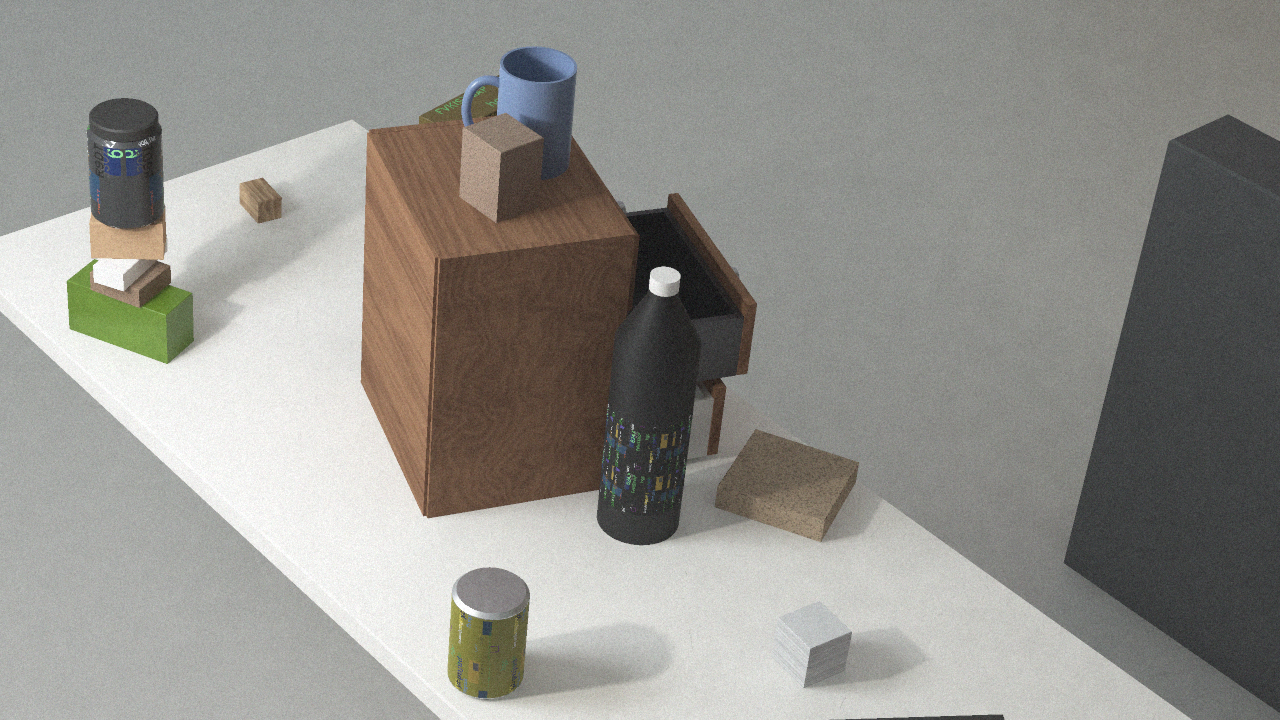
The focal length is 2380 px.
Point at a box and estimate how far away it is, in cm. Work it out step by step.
Location: (501, 167)
Endpoints: (498, 222), (504, 113)
Span in the image = √((504 − 498)² + (222 − 113)²) = 109 px
Actual span ≈ 11.0 cm
Distance = focal length × actual span ÷ span in the image = 2380 × 11.0 ÷ 109 = 240.2 cm
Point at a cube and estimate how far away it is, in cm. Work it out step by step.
Location: (811, 644)
Endpoints: (782, 616), (840, 671)
Span in the image = √((840 − 782)² + (671 − 616)²) = 80 px
Actual span ≈ 8.1 cm
Distance = focal length × actual span ÷ span in the image = 2380 × 8.1 ÷ 80 = 241.0 cm
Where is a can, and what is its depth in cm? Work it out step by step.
Location: (488, 632)
Endpoints: (484, 698), (492, 567)
Span in the image = √((492 − 484)² + (698 − 567)²) = 131 px
Actual span ≈ 12.7 cm
Distance = focal length × actual span ÷ span in the image = 2380 × 12.7 ÷ 131 = 230.7 cm
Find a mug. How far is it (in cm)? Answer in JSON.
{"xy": [535, 99], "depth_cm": 239.8}
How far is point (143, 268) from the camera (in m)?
2.659
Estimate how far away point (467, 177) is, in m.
2.390
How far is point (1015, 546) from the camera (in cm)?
400.5
